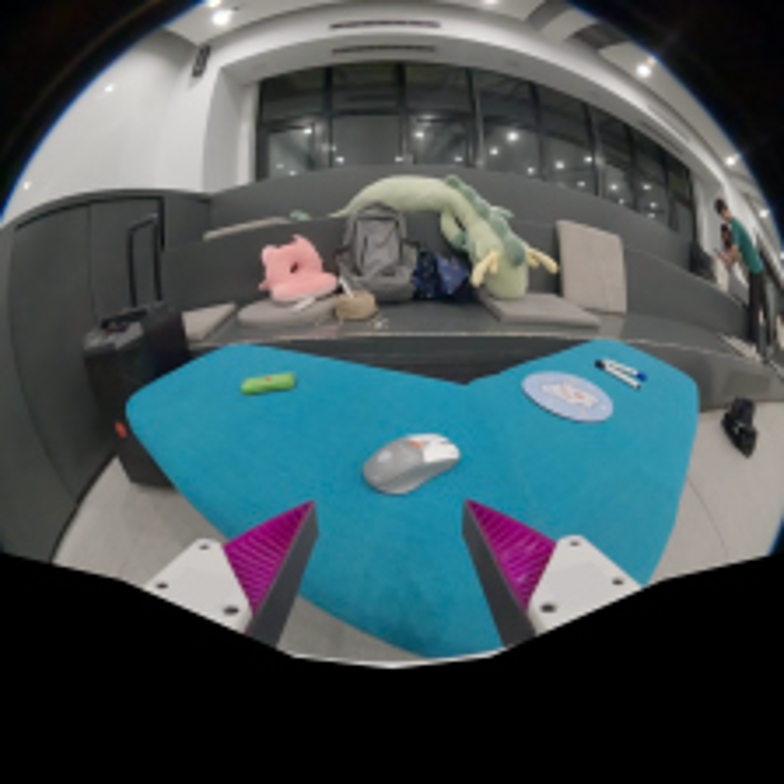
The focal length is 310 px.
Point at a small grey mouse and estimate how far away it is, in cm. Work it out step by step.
Position in the image: (400, 467)
Edge pixels: (399, 443), (421, 482)
Span in the image = √((421 - 399)² + (482 - 443)²) = 45 px
Real span ≈ 5.6 cm
Distance = focal length × real span / span in the image = 310 × 5.6 / 45 = 38.6 cm
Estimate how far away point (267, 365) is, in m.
0.71
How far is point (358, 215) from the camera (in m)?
1.11
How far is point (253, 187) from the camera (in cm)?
154.3
